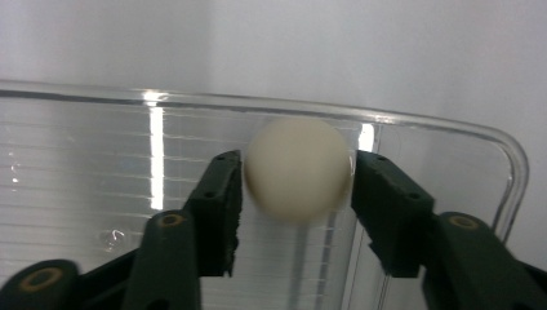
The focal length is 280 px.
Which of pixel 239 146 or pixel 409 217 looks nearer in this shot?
pixel 409 217

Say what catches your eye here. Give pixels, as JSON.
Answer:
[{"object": "cream ball", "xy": [297, 169]}]

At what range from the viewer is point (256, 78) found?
130 mm

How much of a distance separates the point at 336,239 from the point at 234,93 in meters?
0.094

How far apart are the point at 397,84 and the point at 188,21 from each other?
0.326 feet

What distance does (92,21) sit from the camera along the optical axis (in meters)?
0.121

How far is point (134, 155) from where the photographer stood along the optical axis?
0.137 m

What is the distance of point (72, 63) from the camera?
126mm

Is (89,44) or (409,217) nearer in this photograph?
(409,217)

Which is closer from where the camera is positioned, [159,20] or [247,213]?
[159,20]

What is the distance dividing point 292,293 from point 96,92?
147 millimetres

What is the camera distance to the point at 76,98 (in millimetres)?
129

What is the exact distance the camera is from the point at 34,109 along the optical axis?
12.9 centimetres

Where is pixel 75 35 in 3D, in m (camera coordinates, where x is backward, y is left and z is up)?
(-0.123, 0.088, 0.053)

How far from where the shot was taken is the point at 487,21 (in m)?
0.124

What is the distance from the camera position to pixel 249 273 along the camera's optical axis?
6.19 inches

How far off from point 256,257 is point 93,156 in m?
0.098

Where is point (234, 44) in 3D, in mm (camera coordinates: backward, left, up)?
(-125, 18, 50)
